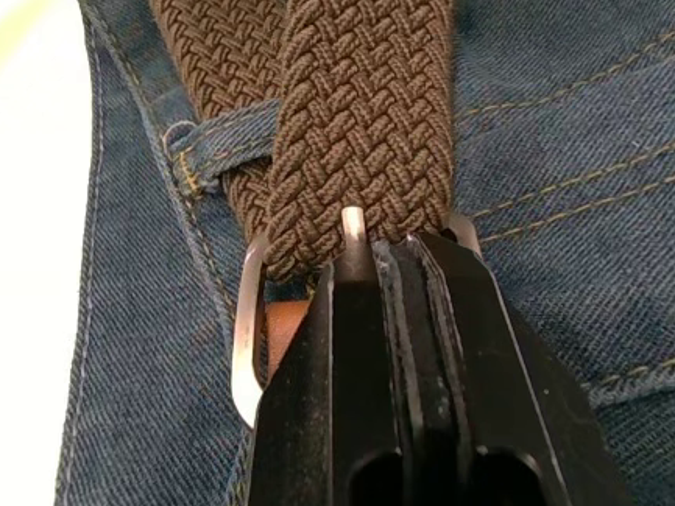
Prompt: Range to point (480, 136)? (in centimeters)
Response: 12.2 centimeters

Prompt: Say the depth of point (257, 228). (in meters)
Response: 0.112 meters

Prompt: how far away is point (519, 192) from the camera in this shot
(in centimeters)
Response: 11.2 centimeters

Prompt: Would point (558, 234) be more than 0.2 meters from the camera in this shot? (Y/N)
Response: N

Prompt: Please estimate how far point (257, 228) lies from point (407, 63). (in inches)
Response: 1.5 inches

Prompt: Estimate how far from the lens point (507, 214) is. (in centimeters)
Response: 11.1 centimeters

